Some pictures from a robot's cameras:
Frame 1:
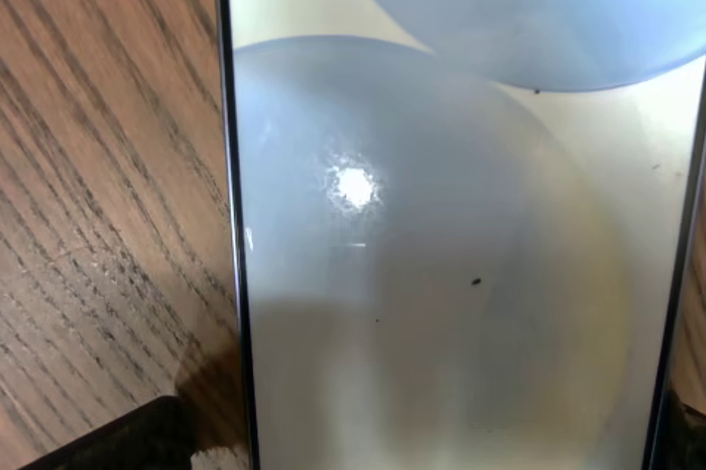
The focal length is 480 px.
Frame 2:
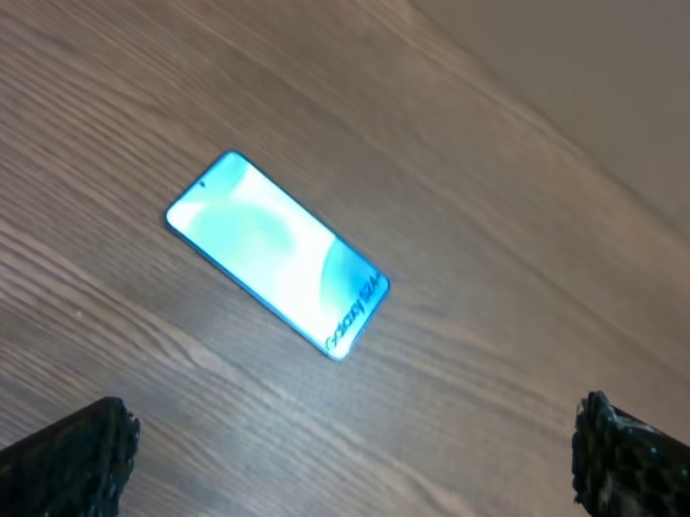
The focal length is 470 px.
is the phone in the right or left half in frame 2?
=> left
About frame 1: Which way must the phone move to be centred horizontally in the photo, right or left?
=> left
